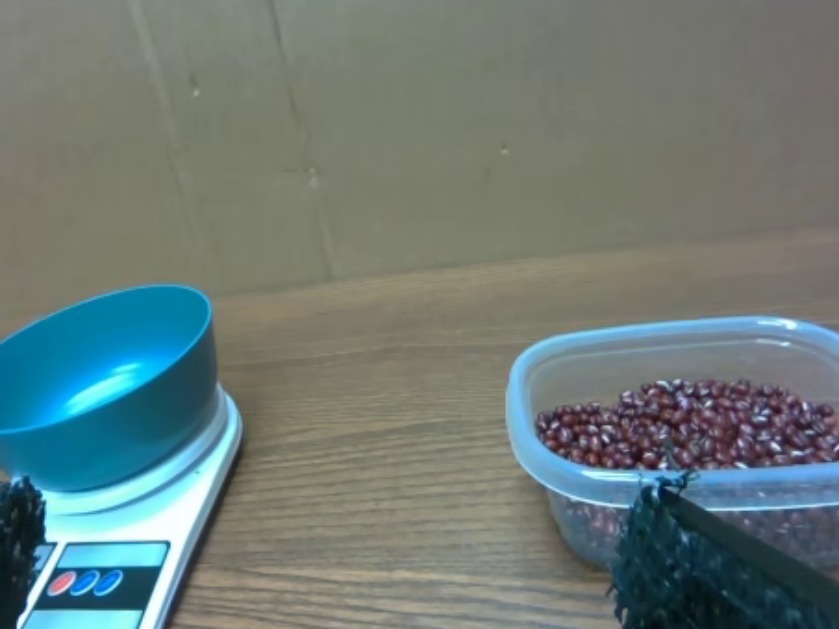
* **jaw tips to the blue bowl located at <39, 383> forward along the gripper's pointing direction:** 0.291 meters
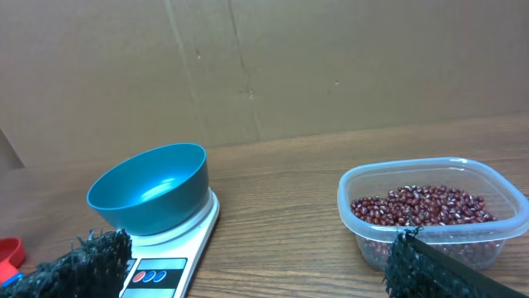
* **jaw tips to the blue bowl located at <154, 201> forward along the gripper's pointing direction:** 0.187 meters
